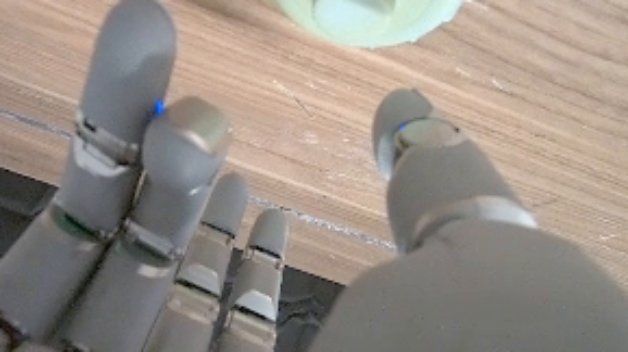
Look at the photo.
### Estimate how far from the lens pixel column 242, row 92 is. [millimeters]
279

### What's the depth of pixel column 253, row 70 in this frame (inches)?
10.1

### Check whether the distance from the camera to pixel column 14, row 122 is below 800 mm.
yes

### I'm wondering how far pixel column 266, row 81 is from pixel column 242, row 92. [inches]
0.9

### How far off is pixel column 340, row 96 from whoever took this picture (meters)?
0.263

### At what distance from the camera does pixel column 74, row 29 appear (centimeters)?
25.5

